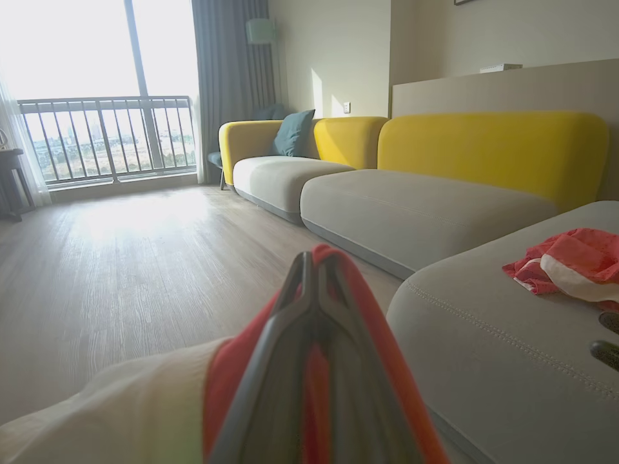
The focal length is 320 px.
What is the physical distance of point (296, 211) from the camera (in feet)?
6.428

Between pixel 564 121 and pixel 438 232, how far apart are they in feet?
2.214

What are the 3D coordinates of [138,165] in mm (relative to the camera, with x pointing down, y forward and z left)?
(-716, 3411, 1834)

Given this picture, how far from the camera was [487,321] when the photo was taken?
0.509 metres

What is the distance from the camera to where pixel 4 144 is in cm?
253.4

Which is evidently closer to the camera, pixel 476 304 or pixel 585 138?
pixel 476 304

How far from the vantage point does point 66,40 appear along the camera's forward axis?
2824 mm

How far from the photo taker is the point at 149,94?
10.774ft

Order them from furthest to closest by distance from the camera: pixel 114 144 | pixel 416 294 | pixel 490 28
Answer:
pixel 114 144 > pixel 490 28 > pixel 416 294

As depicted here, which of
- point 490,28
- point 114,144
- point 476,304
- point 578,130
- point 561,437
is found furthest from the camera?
point 114,144

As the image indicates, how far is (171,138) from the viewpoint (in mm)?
3516

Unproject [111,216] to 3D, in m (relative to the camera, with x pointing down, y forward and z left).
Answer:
(-0.119, 2.501, 1.543)

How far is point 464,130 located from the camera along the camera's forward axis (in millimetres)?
1465

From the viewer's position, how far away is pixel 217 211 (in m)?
2.480

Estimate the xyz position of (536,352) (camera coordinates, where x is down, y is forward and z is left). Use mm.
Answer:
(177, 442, -331)

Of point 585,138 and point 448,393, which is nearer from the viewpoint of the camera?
point 448,393

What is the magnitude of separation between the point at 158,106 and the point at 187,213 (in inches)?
63.36

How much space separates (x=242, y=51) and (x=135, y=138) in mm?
1485

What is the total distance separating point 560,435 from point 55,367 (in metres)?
1.256

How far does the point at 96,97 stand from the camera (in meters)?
3.057

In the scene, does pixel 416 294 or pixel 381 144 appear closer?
pixel 416 294

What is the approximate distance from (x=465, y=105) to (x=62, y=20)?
3499 mm

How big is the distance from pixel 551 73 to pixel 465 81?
1.478 feet
